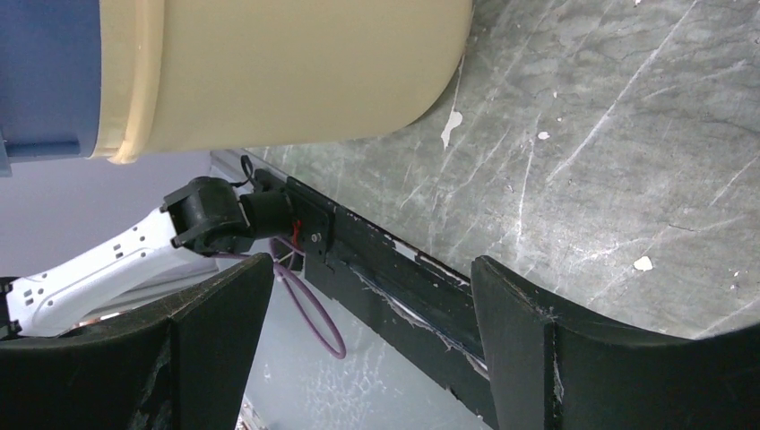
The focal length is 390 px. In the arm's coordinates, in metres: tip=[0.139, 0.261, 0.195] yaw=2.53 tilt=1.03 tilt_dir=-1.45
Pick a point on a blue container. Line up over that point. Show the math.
Blue container: pixel (48, 27)
Going straight down, the gripper lands at: (578, 209)
Gap right in the image ~ -0.080 m
Gap up in the image ~ 0.087 m
Image right, in the arm's axes = (cos(yaw), sin(yaw)) = (cos(2.53), sin(2.53)) = (-0.819, 0.574)
Image up, in the arm's axes = (-sin(yaw), cos(yaw)) = (-0.574, -0.819)
Move = gap right * image right + gap up * image up = -0.080 * (-0.819, 0.574) + 0.087 * (-0.574, -0.819) = (0.016, -0.117) m
New position = tip + move = (0.139, 0.261) + (0.016, -0.117) = (0.155, 0.144) m
Length of the move = sqrt(0.016**2 + (-0.117)**2) = 0.118 m
Lined up before the move (within 0.02 m)? 0.118 >= 0.02, so no
